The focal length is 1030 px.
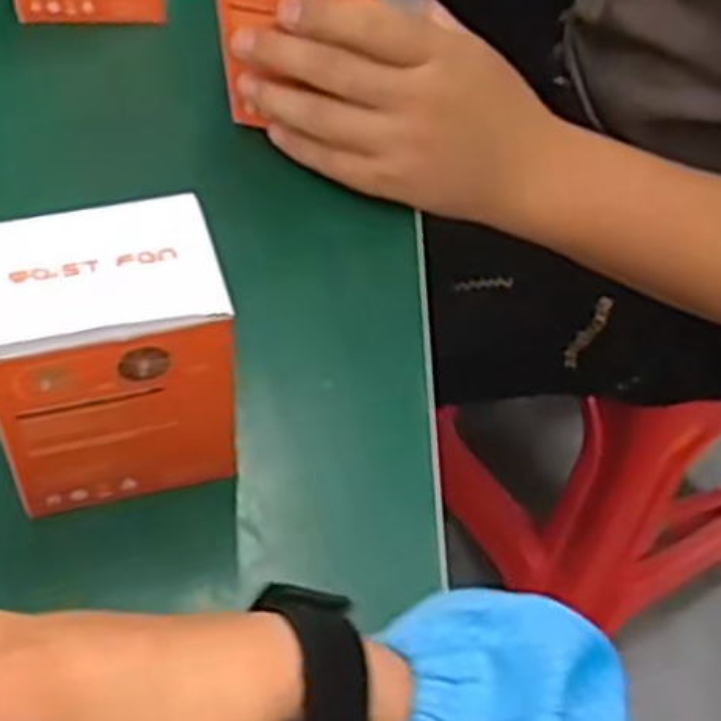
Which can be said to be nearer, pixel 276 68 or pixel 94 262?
pixel 94 262

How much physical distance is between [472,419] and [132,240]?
961 millimetres

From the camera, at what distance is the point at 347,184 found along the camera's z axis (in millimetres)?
534

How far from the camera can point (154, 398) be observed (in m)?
0.370

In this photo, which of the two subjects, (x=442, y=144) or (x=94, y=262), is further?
(x=442, y=144)

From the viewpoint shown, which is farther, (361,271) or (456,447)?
(456,447)

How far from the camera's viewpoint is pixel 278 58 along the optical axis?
50.6 cm

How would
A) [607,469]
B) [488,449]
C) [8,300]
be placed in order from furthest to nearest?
[488,449] > [607,469] > [8,300]

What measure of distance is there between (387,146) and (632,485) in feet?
1.849

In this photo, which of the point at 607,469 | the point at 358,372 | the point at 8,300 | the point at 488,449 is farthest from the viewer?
the point at 488,449

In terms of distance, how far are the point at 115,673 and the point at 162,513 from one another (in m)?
0.157

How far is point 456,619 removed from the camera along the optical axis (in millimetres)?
322

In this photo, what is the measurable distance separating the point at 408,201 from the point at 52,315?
9.34 inches

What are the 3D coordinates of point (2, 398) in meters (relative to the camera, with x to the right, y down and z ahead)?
(-0.122, 0.013, 0.344)

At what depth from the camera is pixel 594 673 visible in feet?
0.991

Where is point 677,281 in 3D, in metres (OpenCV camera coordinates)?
(0.169, -0.042, 0.560)

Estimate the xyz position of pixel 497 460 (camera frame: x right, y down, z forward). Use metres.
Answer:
(0.171, 0.126, 1.297)

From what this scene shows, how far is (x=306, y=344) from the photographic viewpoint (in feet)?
1.591

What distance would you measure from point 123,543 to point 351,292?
17.1cm

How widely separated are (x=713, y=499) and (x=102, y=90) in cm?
85.5

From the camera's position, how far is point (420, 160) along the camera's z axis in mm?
517

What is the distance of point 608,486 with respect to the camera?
0.980 metres

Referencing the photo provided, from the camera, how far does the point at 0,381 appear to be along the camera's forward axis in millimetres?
339
